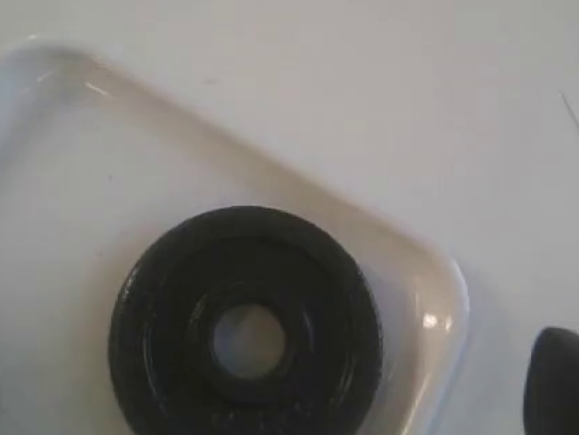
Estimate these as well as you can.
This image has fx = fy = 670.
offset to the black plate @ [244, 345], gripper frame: 0.9 cm to the left, then 5.2 cm down, then 10.1 cm forward.
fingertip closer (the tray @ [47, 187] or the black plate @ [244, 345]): The black plate.
